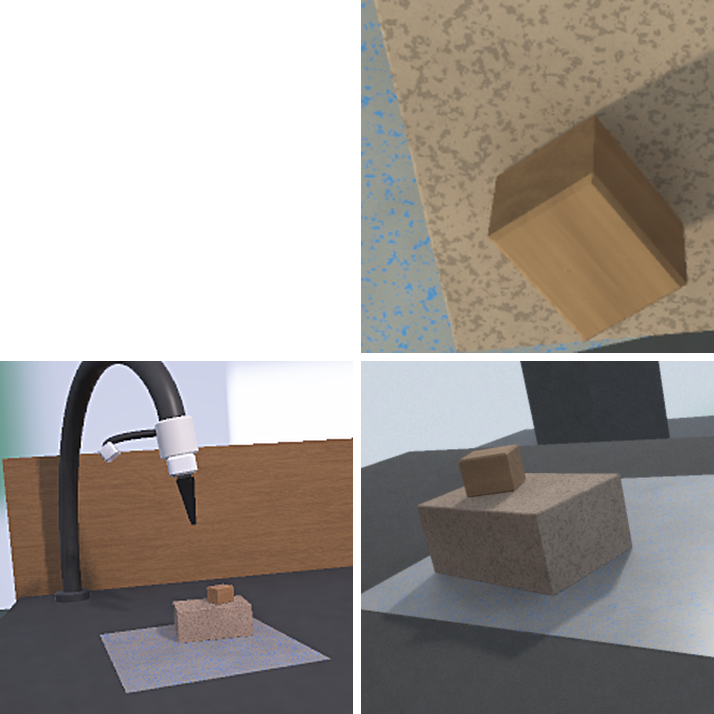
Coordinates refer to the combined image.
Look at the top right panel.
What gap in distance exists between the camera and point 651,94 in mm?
300

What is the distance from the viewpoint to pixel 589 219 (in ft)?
0.935

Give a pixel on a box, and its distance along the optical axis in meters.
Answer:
[565, 38], 0.294 meters

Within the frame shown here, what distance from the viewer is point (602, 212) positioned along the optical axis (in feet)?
0.931

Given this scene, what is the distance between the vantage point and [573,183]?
28.2 centimetres

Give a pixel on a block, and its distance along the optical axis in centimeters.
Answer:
(589, 229), 28.6 centimeters
